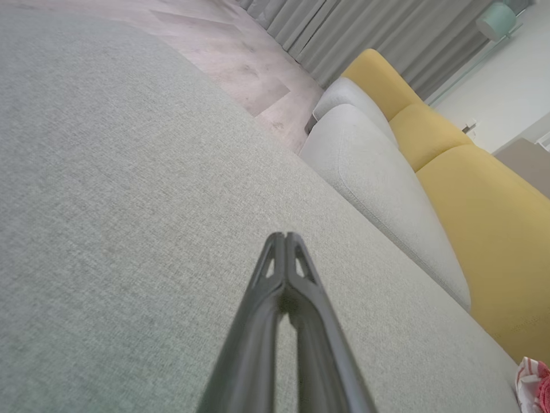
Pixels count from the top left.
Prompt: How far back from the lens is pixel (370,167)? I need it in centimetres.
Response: 76

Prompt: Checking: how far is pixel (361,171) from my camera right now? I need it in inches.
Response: 28

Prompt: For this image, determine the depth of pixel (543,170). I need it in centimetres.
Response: 129

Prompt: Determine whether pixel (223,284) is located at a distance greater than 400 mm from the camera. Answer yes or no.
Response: No

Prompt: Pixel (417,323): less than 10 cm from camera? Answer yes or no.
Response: No

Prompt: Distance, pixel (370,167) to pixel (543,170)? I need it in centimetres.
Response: 118

